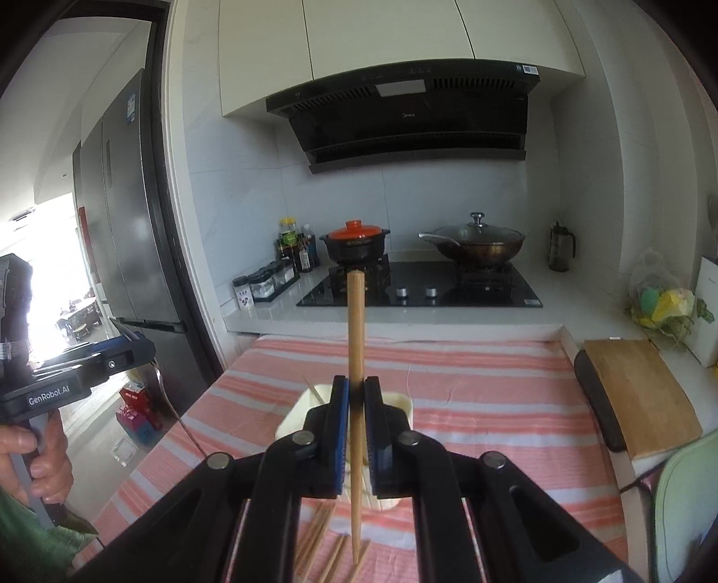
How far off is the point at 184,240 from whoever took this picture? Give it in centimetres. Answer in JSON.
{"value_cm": 70.6}
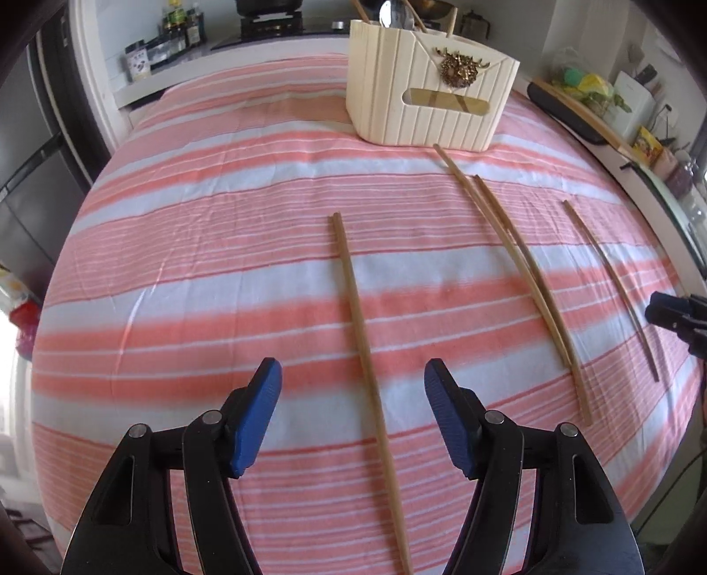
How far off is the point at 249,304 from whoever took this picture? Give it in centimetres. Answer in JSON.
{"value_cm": 15.2}
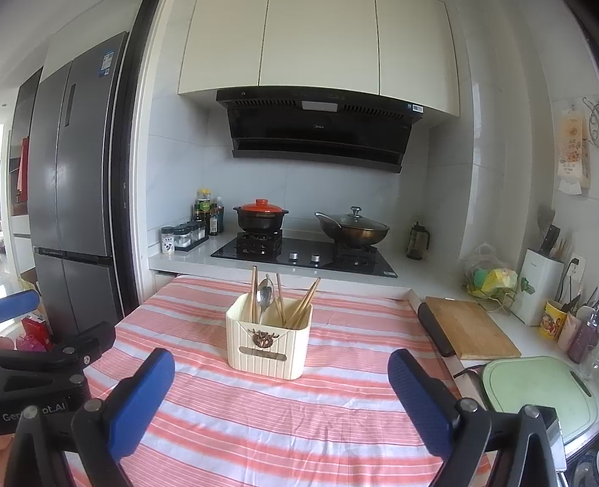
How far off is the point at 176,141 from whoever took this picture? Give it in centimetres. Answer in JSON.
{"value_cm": 104.8}
